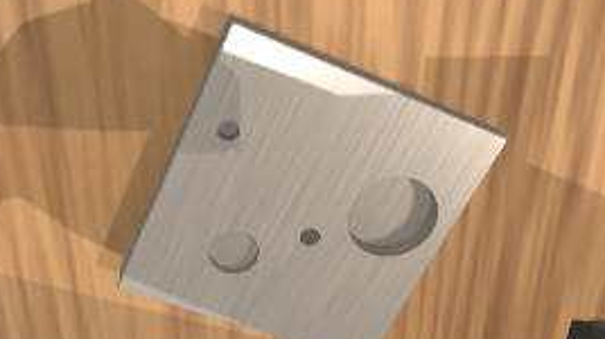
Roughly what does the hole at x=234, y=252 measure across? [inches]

About 0.6 inches

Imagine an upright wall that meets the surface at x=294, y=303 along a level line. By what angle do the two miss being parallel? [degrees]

About 90°

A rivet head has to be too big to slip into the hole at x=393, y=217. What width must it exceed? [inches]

About 1.1 inches

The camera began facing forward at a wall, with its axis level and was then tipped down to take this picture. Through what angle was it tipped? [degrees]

About 62°

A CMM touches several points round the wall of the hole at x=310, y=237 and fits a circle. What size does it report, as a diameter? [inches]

About 0.2 inches

